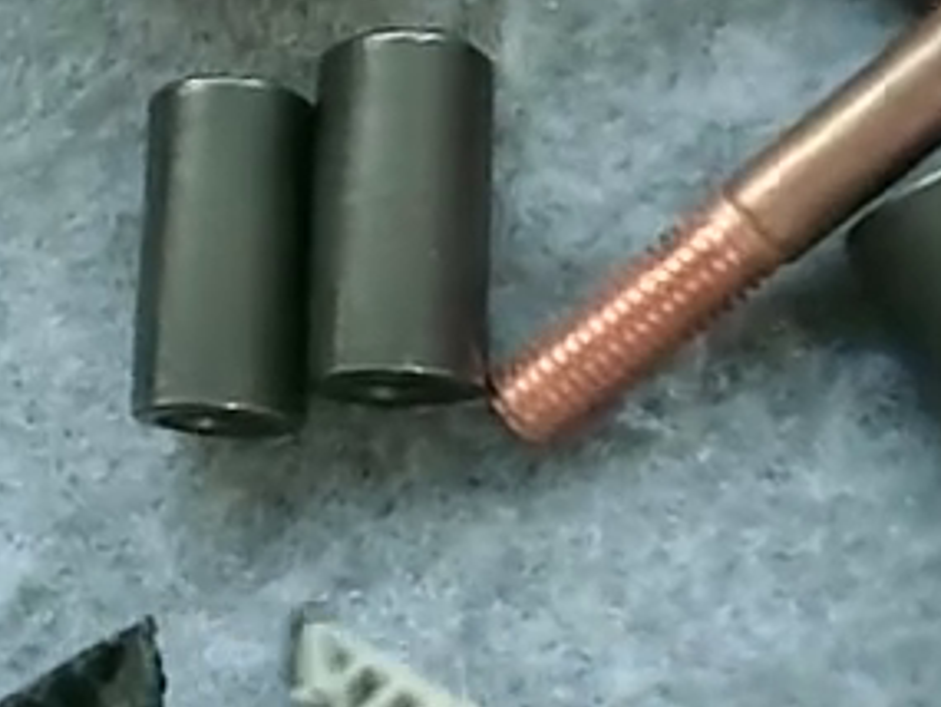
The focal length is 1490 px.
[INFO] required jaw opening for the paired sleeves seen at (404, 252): 0.03 m
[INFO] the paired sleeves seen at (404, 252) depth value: 0.14 m
